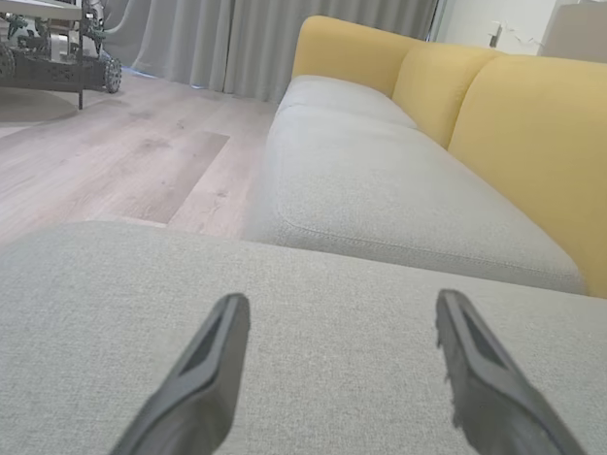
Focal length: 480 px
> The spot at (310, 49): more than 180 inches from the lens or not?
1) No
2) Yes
1) No
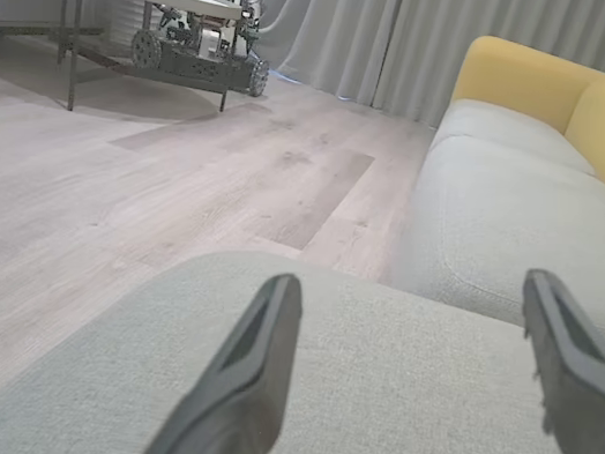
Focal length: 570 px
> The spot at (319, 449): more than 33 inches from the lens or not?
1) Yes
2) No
2) No
